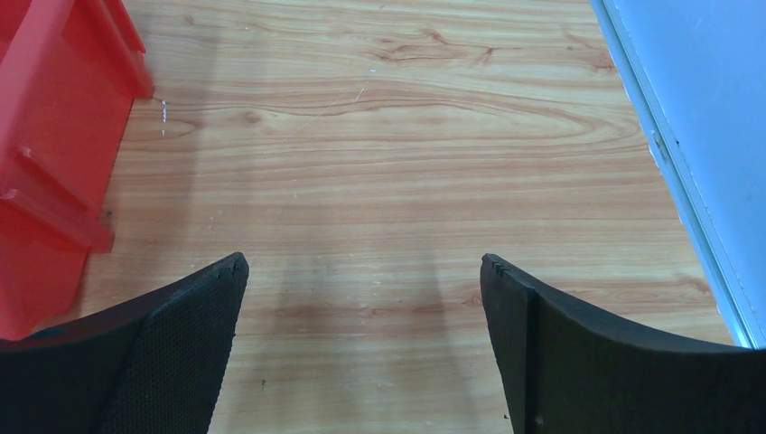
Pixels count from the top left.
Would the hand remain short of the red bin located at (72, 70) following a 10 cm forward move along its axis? no
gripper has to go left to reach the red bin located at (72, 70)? yes
